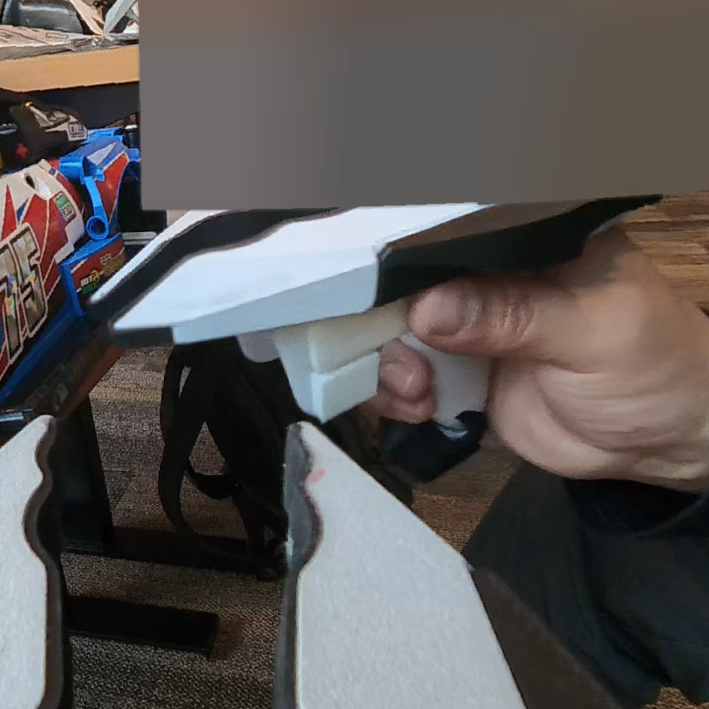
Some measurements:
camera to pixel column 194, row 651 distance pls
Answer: approximately 88.7 cm
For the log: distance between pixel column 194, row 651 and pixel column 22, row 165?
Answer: approximately 84.7 cm
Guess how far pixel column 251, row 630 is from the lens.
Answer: approximately 96.1 cm
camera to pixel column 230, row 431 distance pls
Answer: approximately 95.4 cm
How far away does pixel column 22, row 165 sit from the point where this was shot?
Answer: approximately 20.4 cm
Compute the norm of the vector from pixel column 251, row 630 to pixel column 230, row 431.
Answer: approximately 30.9 cm
